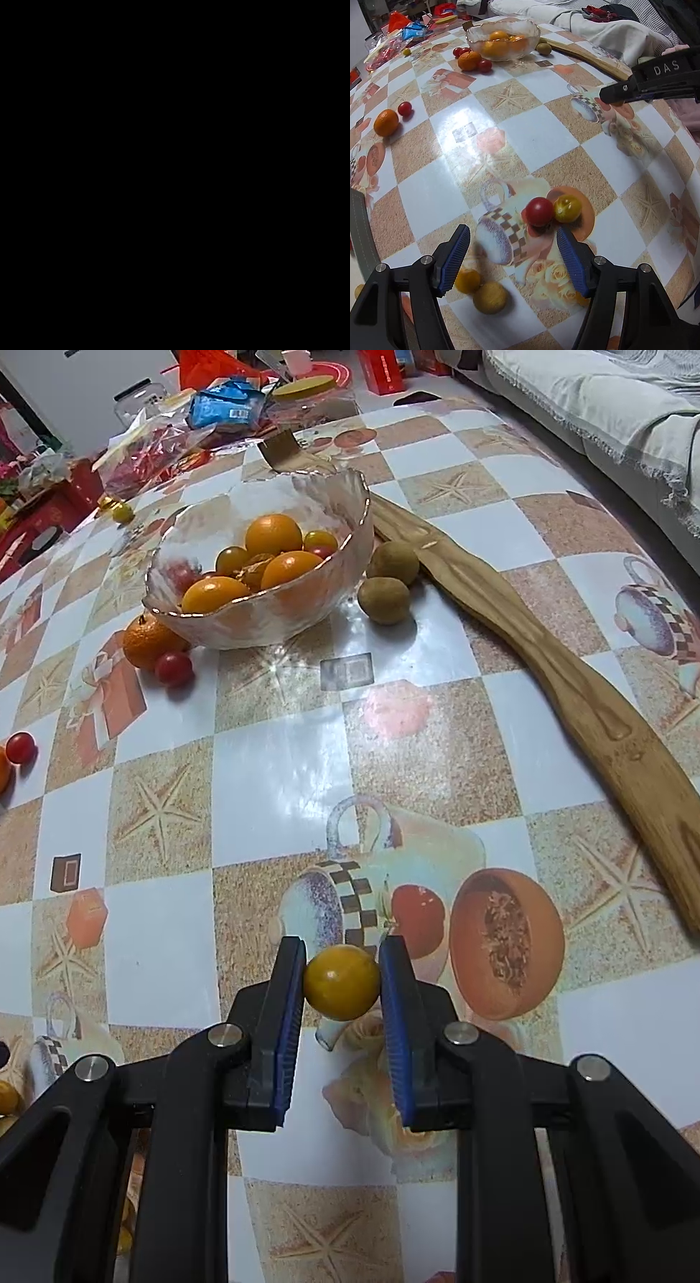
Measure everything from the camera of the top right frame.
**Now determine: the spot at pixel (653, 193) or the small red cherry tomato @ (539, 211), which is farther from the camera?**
The spot at pixel (653, 193)

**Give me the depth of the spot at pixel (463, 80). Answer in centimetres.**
Approximately 20.1 centimetres

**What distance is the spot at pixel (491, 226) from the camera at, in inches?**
Approximately 5.2 inches

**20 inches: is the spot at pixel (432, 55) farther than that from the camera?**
Nope

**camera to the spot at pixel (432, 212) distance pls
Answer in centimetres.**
Approximately 13.3 centimetres

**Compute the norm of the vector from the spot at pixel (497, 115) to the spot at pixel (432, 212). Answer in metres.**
Approximately 0.122 metres

